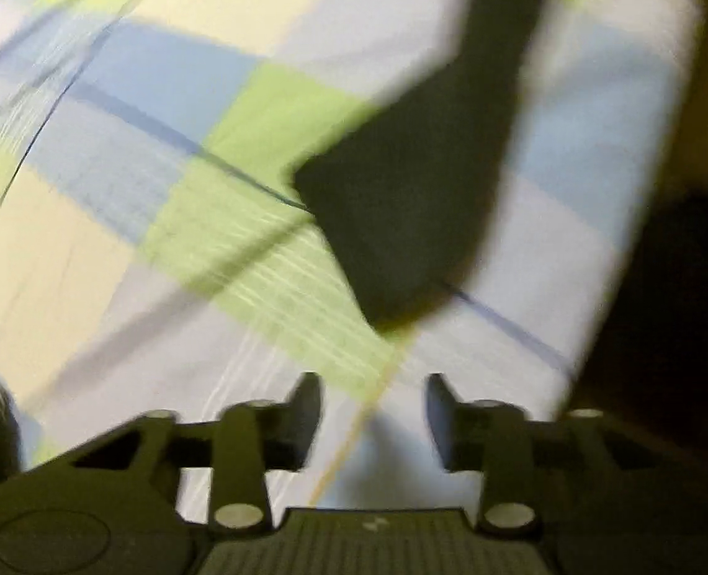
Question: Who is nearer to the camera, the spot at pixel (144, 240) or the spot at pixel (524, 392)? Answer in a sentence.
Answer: Between the spot at pixel (144, 240) and the spot at pixel (524, 392), the lens is nearest to the spot at pixel (524, 392).

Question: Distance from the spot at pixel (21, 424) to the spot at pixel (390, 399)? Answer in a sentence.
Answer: From the spot at pixel (390, 399) to the spot at pixel (21, 424) it is 23.2 cm.

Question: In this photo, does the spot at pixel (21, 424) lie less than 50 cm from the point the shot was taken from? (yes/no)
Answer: yes

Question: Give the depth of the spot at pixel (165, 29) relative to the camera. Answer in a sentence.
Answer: The spot at pixel (165, 29) appears at a camera distance of 26.5 cm.

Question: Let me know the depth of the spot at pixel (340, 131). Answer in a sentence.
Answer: The estimated depth of the spot at pixel (340, 131) from the camera is 22.9 cm.

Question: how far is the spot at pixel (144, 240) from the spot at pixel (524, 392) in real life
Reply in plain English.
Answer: Straight-line distance, the spot at pixel (524, 392) to the spot at pixel (144, 240): 21.1 cm.

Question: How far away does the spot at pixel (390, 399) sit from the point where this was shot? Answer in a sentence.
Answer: The spot at pixel (390, 399) appears at a camera distance of 20.5 cm.

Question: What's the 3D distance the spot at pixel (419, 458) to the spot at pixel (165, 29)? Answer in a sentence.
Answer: The segment joining the spot at pixel (419, 458) and the spot at pixel (165, 29) has a length of 31.0 cm.

